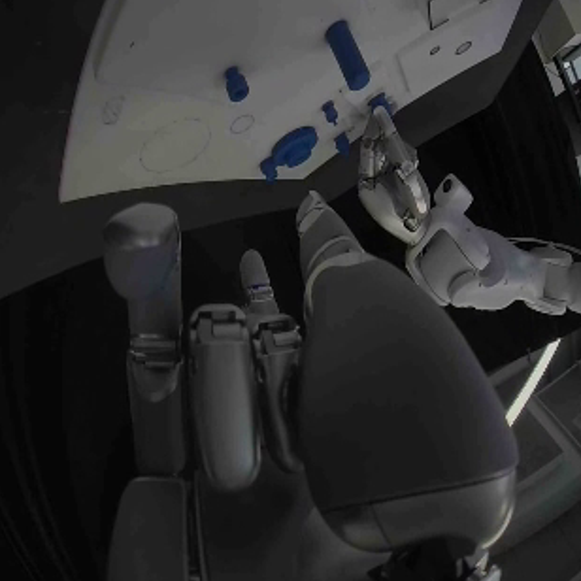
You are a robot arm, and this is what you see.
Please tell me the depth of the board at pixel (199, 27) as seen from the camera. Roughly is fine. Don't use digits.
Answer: Nine centimetres.
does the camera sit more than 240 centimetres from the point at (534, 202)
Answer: Nope.
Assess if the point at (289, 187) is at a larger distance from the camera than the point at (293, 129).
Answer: Yep.
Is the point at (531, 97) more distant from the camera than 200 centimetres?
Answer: Nope.
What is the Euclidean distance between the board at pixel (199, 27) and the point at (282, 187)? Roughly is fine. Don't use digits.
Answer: Thirty-eight centimetres.
